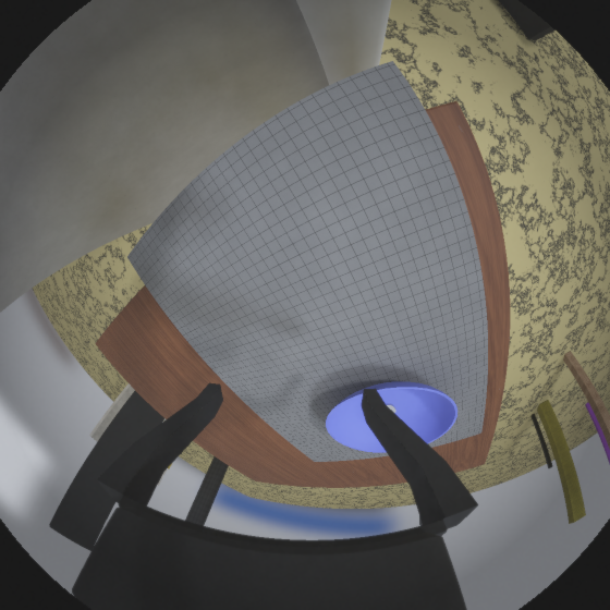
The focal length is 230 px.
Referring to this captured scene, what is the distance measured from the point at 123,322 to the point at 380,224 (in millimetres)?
407

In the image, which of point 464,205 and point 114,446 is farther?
point 114,446

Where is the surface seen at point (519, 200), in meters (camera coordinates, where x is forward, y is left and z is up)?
(0.522, -0.779, 0.379)

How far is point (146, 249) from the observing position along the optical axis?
0.725 ft

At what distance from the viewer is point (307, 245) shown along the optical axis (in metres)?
0.185

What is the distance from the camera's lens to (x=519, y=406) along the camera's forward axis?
1.032 metres

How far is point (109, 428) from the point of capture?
98.4cm

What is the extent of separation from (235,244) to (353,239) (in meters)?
0.103

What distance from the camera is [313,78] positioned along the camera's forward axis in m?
0.327

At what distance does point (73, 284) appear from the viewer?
133.9 cm

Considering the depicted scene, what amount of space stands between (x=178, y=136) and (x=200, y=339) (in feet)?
1.237

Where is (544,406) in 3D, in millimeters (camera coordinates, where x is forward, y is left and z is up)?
(936, -1791, -763)

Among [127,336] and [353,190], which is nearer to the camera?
[353,190]

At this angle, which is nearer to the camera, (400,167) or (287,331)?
(400,167)

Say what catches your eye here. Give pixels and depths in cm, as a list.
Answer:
- bowl (407, 405): 26.1 cm

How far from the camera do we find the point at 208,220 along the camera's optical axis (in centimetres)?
19.0

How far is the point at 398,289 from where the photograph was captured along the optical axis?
0.188 meters

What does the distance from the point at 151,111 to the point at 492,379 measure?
592mm
